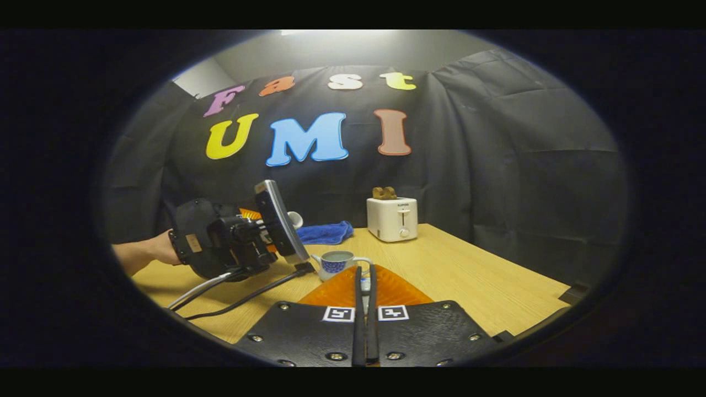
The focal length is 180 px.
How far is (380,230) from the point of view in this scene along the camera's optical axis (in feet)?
1.80

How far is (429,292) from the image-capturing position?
0.23 metres

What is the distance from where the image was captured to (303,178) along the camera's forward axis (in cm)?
74.3

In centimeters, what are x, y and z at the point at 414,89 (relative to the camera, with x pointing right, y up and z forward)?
(34.3, 73.4, 76.2)

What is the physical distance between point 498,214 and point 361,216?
594 mm

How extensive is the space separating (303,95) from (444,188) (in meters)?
0.93

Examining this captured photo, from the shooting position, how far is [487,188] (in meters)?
0.56

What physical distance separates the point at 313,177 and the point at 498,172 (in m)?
0.78

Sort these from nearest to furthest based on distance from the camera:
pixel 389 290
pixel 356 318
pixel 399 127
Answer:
1. pixel 356 318
2. pixel 389 290
3. pixel 399 127

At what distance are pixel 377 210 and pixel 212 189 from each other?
0.83 metres

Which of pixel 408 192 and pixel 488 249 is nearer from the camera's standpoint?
pixel 488 249

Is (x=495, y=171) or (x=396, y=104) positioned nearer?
(x=495, y=171)

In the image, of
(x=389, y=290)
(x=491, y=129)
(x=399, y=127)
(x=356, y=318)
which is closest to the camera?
(x=356, y=318)

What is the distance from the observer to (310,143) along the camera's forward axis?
0.74 m

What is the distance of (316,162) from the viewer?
74.2cm

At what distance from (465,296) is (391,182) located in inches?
24.73

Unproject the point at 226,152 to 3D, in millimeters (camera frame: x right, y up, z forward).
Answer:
(-686, 310, 736)

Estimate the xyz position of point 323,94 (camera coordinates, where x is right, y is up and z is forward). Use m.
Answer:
(-0.166, 0.675, 0.782)

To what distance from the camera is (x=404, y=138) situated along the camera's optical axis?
2.458 feet

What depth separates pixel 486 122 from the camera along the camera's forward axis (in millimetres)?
525

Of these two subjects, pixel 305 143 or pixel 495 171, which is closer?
pixel 495 171

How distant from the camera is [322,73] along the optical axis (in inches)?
32.47

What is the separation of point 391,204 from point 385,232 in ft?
0.33
